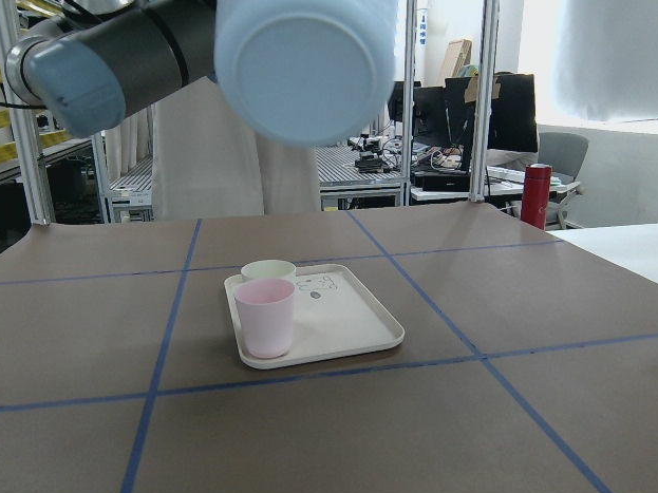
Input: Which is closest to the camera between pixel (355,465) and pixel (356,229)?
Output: Comparing pixel (355,465) with pixel (356,229), the nearer to the camera is pixel (355,465).
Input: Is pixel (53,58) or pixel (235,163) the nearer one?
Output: Of pixel (53,58) and pixel (235,163), the lower depth value goes to pixel (53,58).
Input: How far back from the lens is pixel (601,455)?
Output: The z-distance from the camera to pixel (601,455) is 44.8 cm.
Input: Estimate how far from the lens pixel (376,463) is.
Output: The camera sees pixel (376,463) at a depth of 44.4 cm.
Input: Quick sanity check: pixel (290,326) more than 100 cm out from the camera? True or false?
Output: false
